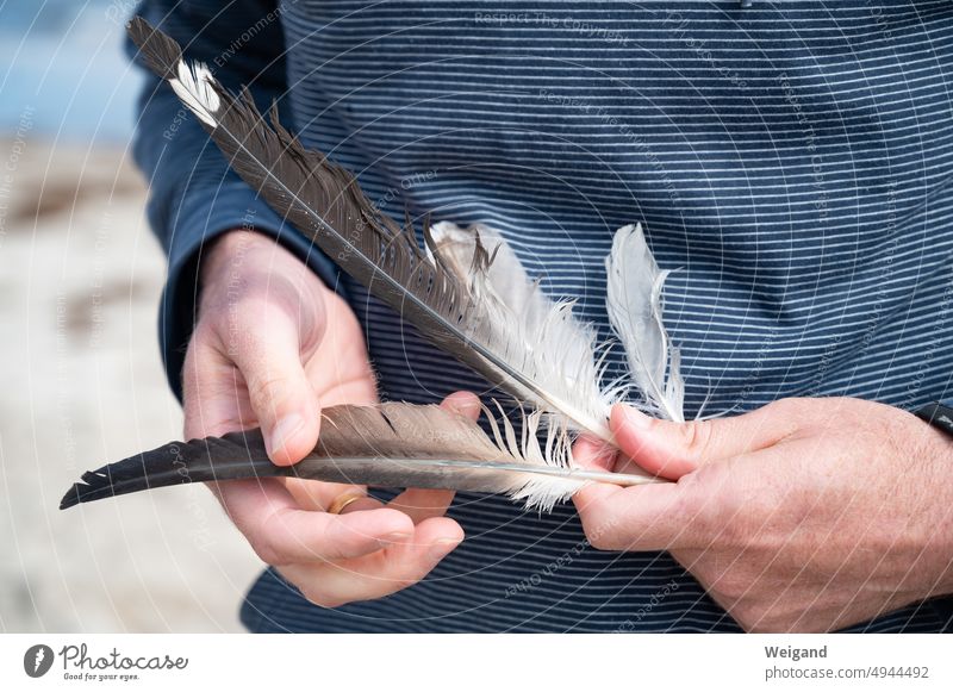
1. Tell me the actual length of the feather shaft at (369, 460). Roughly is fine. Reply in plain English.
Roughly 22 centimetres.
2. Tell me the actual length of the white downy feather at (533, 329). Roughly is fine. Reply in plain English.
Roughly 11 centimetres.
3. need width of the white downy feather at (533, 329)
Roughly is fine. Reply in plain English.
Approximately 4 centimetres.
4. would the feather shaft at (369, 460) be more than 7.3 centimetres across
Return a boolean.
false
